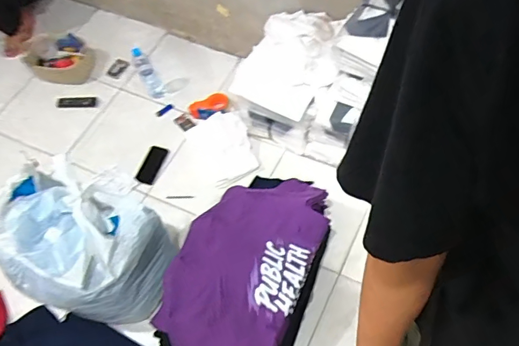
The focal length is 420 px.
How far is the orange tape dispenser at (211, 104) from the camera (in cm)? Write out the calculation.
Opposite edges: (189, 114), (229, 99)
True span ~ 16.9 cm
Span in the image = sqrt((229 - 189)**2 + (114 - 99)**2) = 43 px
Depth = focal length * true span / span in the image = 420 * 16.9 / 43 = 165.1 cm
